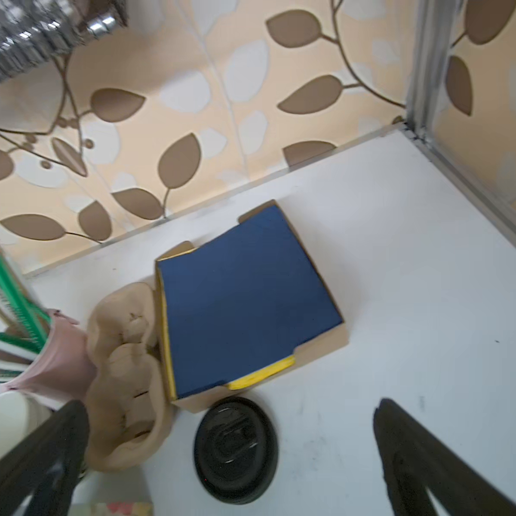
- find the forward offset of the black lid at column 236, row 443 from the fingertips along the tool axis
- 4.8 inches.
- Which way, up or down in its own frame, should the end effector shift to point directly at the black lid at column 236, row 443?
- Down.
